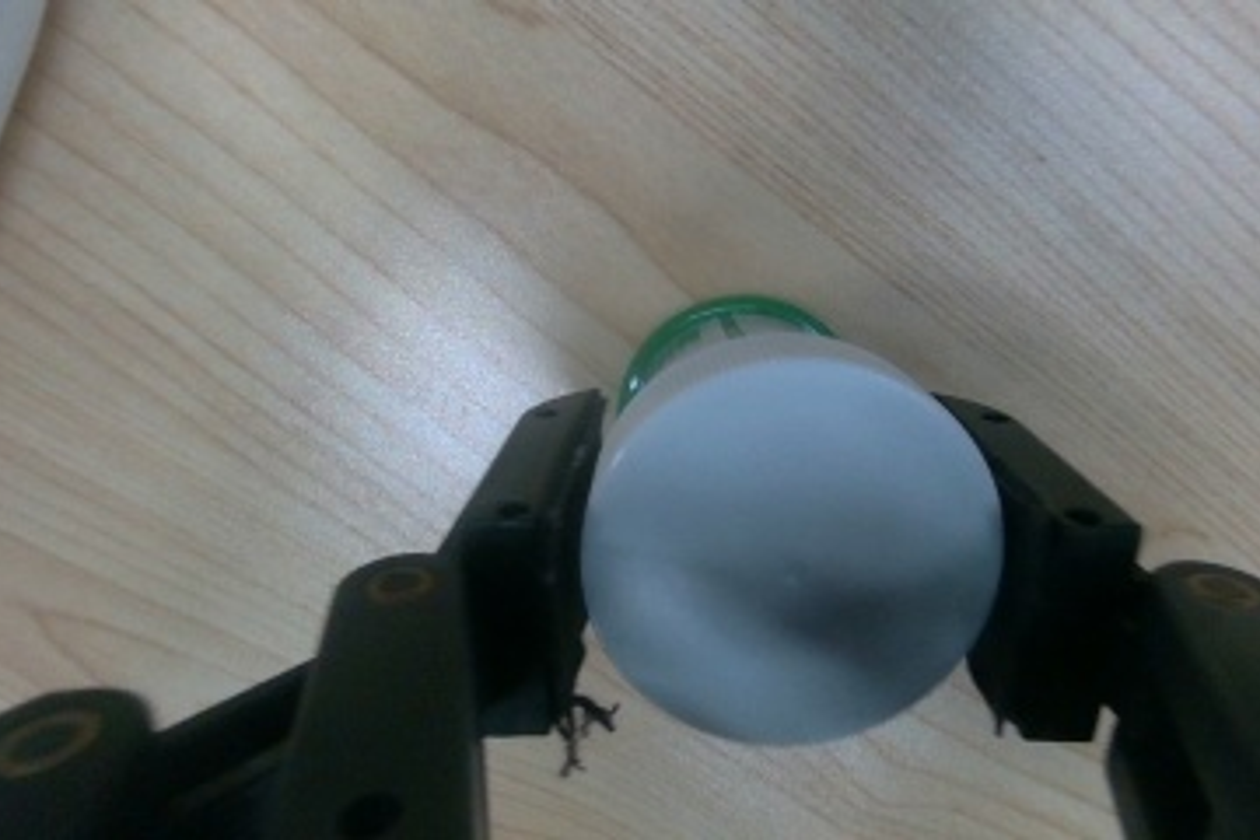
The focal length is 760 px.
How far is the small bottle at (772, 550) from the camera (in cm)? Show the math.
True size ≈ 4.2 cm
Opposite edges: (672, 711), (888, 366)
Size in pixels = √((888 - 672)² + (711 - 366)²) = 407 px
Distance = focal length × true size / size in pixels = 760 × 4.2 / 407 = 7.8 cm
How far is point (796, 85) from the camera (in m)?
0.111
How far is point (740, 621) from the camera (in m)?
0.077
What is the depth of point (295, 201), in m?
0.113
